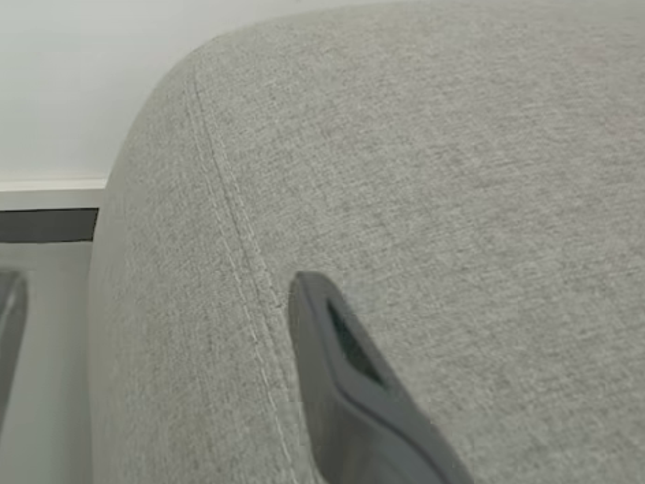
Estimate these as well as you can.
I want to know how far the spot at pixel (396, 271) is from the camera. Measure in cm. Maybe 16.9 centimetres.
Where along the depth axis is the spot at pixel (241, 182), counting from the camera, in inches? Roughly 8.1 inches from the viewpoint.
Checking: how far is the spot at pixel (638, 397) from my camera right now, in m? 0.144 metres or so.
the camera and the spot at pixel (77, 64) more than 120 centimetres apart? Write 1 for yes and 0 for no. 0
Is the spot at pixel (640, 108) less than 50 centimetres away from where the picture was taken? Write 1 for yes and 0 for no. 1
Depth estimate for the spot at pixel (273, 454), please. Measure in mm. I'd say 147 millimetres.
